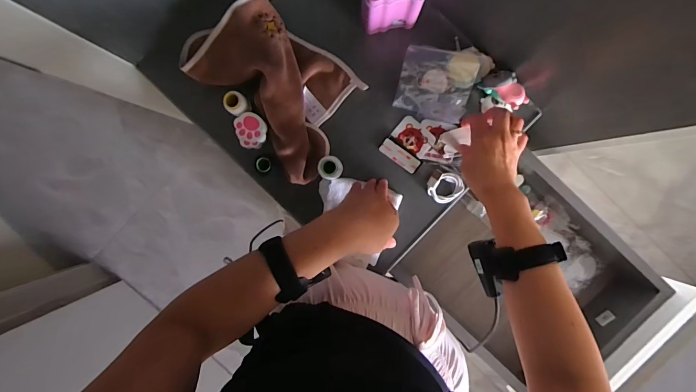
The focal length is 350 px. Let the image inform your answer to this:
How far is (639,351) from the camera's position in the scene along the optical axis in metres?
0.516

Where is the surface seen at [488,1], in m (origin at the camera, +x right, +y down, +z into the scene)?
(0.216, -0.300, 0.536)

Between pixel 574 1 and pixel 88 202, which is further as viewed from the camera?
pixel 88 202

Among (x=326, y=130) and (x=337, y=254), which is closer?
(x=337, y=254)

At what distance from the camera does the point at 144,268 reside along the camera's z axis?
108.3cm

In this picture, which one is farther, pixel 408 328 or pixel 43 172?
pixel 43 172

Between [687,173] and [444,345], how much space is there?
1.275 m

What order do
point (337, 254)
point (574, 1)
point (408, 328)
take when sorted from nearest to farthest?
point (337, 254) → point (408, 328) → point (574, 1)

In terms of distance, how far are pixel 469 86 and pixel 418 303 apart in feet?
0.958

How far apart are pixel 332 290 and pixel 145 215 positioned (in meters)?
0.908

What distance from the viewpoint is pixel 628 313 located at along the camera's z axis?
1.810 ft

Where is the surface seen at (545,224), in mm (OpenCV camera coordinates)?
(333, 48, 588)

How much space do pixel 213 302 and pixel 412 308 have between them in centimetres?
22.7

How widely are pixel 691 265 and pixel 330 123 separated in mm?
1327

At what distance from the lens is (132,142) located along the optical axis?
3.855 ft

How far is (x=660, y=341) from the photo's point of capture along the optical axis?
0.511 m

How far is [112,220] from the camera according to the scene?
113.1 cm

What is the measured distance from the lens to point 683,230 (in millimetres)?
1155

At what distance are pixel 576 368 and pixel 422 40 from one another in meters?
0.427

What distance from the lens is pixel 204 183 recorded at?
47.40 inches

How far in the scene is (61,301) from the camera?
87.3cm

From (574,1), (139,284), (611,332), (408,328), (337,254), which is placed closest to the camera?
(337,254)

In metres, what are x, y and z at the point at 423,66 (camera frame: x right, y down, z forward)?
(0.102, -0.175, 0.470)
